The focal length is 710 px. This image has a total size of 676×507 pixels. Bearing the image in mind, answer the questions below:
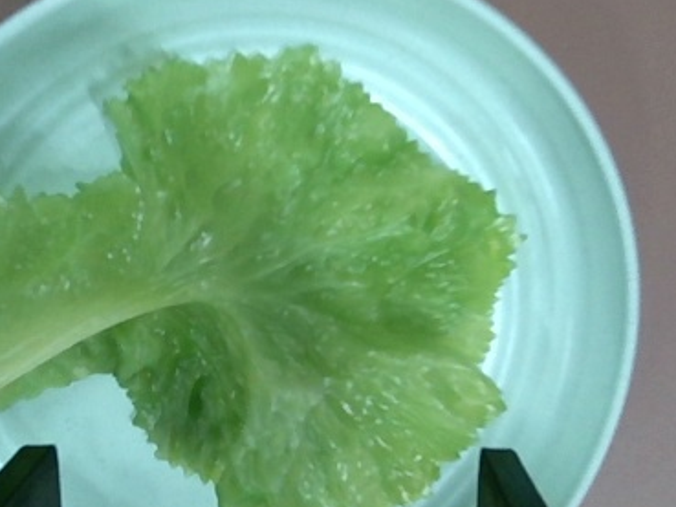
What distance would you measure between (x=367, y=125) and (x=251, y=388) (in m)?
0.069

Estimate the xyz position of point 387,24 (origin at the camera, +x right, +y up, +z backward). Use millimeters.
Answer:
(12, 55, -170)

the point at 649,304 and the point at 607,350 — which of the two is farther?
the point at 649,304

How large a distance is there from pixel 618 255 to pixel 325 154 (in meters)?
0.086

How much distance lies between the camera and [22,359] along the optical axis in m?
0.150

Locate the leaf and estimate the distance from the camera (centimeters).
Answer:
(272, 269), 16.5 centimeters

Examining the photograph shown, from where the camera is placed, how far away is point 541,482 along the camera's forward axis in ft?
0.695

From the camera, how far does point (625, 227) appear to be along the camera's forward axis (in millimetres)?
191

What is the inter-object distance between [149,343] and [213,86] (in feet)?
0.205

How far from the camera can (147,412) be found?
17.3 centimetres

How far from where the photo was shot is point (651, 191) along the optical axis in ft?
0.745

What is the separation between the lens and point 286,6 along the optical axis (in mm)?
163

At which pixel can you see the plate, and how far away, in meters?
(565, 302), 0.204 meters

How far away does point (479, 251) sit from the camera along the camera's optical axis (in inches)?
7.13

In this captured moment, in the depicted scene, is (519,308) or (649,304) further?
(649,304)

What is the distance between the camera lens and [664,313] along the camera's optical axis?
0.786 feet

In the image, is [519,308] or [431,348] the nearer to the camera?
[431,348]

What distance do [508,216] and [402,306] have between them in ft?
0.132

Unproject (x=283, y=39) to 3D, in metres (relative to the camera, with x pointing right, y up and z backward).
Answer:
(-0.013, 0.052, -0.168)
